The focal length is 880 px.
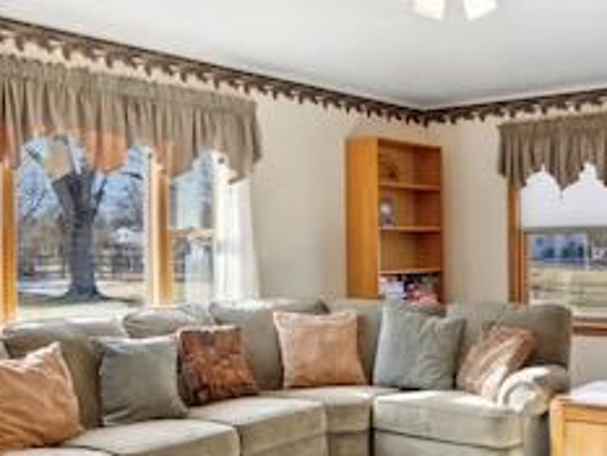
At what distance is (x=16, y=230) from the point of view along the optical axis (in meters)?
4.49

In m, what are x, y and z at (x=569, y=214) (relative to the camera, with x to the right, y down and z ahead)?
(1.96, -0.09, 6.45)

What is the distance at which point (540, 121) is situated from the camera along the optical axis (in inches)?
255

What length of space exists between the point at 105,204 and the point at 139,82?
2.32ft

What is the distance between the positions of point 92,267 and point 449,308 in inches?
80.1

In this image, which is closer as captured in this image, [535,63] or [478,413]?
[478,413]

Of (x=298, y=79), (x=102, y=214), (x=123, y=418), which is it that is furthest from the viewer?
(x=298, y=79)

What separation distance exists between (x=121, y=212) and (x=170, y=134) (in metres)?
0.53

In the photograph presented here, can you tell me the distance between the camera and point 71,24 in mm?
4605

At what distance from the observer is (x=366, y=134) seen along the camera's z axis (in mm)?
6597

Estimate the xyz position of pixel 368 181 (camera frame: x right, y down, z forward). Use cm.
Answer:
(46, -33, 621)

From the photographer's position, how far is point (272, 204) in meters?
5.81

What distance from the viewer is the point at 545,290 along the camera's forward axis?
6.60 metres

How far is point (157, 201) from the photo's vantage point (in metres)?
5.16

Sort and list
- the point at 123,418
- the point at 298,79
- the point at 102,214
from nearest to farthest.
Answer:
1. the point at 123,418
2. the point at 102,214
3. the point at 298,79

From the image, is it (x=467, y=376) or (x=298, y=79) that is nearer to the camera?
(x=467, y=376)

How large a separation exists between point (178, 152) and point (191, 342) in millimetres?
1191

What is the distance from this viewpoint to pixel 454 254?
7012 mm

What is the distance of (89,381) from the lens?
4.14m

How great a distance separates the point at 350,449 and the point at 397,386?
0.50 m

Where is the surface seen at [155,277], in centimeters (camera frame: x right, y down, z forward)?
(-85, 29, 513)

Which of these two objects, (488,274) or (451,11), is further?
(488,274)

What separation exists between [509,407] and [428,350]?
735 millimetres
